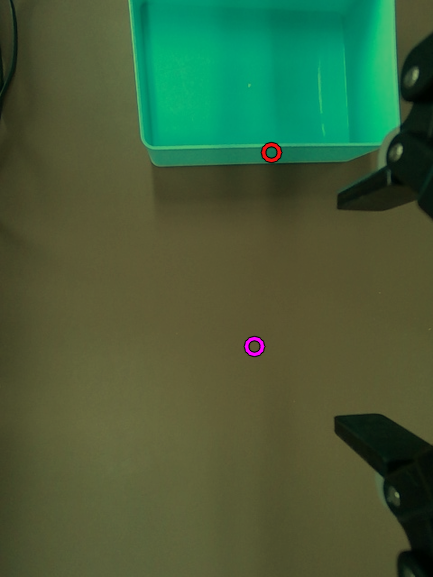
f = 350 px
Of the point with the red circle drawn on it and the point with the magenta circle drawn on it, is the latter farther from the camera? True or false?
true
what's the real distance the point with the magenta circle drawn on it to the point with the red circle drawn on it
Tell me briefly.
Roughly 0.271 metres in a straight line.
